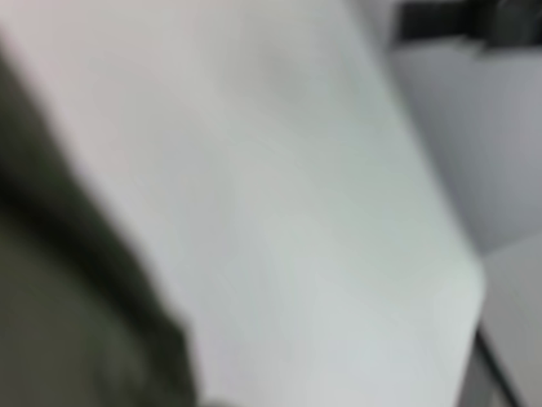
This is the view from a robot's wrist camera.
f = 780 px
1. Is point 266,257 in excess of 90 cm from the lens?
No.
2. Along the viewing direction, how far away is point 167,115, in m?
About 0.367 m.
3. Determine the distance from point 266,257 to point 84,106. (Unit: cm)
About 11.8 cm.
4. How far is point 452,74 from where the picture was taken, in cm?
About 72.2 cm.
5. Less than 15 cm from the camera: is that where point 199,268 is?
No.
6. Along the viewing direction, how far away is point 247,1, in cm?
About 49.5 cm.
